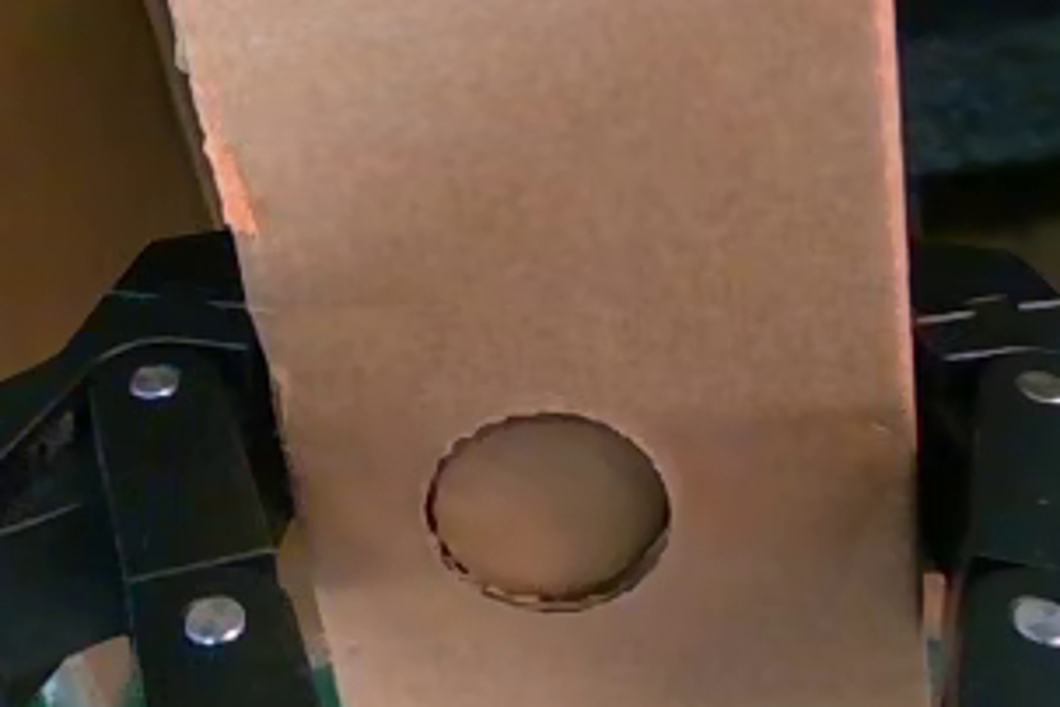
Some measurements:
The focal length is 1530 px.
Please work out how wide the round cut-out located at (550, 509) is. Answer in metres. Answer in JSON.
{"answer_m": 0.02}
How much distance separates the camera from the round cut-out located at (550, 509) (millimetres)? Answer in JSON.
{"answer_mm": 135}
